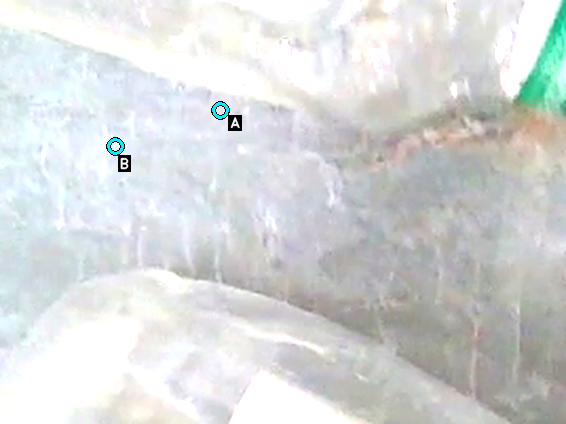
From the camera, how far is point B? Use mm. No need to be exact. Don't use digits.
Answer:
one hundred forty-seven millimetres
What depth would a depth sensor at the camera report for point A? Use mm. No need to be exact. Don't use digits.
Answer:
one hundred forty-four millimetres
